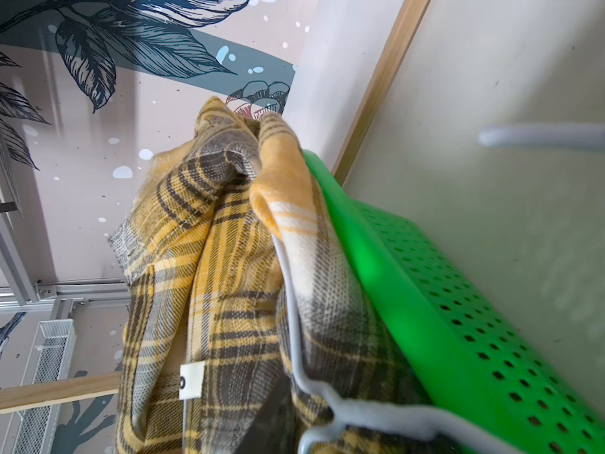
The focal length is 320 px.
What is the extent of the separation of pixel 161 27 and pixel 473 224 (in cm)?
48.8

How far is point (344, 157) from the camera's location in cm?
30.1

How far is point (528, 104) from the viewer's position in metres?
0.145

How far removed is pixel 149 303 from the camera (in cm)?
19.2

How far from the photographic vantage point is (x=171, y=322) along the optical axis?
0.607 feet

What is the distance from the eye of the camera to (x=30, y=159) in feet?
1.940

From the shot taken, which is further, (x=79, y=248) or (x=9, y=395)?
(x=79, y=248)

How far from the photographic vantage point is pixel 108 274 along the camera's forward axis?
850 millimetres

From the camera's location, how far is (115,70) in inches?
19.78

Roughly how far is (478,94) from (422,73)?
57 millimetres

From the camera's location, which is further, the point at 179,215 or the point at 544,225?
the point at 179,215

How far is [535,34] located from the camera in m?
0.142

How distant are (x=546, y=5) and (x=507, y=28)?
0.021 m

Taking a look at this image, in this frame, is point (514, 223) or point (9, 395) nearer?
point (514, 223)

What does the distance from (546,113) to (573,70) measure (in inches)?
0.77

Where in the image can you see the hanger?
(380, 413)

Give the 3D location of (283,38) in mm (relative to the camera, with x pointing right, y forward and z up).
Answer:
(-26, 483, 269)

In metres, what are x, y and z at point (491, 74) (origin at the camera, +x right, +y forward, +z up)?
(0.107, 0.165, 0.081)
